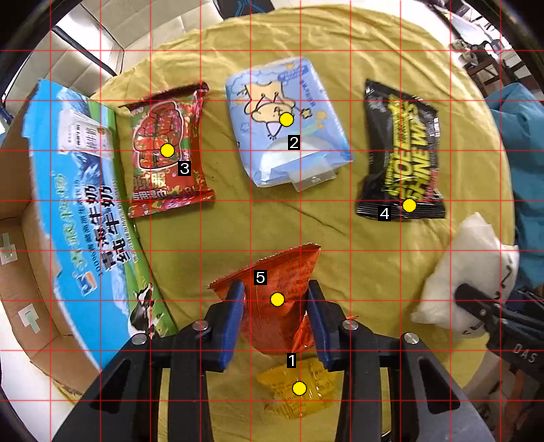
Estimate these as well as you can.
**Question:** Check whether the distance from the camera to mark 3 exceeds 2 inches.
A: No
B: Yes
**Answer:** B

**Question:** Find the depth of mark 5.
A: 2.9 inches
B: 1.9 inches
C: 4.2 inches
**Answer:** C

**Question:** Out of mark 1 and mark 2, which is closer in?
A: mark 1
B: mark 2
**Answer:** B

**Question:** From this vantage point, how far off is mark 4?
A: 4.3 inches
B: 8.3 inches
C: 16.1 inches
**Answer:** A

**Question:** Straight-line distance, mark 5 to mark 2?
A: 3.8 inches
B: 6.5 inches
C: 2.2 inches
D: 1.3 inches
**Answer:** A

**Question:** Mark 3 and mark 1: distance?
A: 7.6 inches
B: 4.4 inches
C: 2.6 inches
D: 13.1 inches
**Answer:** A

